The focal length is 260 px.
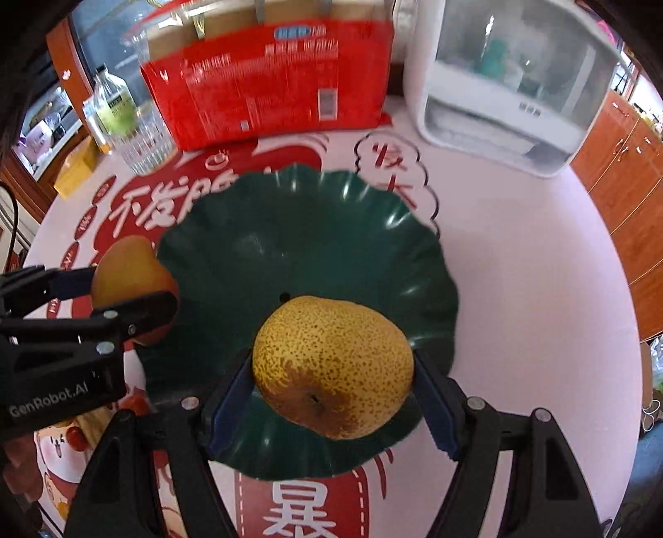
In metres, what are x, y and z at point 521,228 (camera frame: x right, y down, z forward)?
(0.206, -0.062, 0.216)

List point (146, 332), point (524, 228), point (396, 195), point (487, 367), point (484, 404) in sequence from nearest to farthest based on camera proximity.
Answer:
point (484, 404), point (146, 332), point (487, 367), point (396, 195), point (524, 228)

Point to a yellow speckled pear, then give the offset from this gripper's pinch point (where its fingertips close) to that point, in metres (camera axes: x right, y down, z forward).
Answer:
(334, 364), offset (-0.001, -0.009, -0.046)

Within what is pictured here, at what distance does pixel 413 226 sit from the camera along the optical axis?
0.595 ft

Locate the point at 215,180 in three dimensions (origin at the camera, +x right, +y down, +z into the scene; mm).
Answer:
(-131, -117, 245)

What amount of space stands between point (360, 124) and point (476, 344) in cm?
27.3

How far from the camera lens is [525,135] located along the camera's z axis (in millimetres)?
199

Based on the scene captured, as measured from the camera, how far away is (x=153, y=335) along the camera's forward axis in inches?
5.18

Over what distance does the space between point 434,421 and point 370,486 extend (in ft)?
0.342

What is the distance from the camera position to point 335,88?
8.50 inches

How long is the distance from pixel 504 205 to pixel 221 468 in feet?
1.199

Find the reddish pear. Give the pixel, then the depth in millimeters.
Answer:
(129, 277), 103 millimeters

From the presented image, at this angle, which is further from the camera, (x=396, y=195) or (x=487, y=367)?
(x=396, y=195)

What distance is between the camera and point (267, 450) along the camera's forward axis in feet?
0.415

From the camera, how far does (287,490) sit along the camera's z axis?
5.07 inches

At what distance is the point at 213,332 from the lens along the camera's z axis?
6.59 inches

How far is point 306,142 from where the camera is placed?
0.879 feet

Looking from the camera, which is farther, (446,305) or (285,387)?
(446,305)

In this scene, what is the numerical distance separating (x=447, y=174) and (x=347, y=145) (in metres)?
0.119
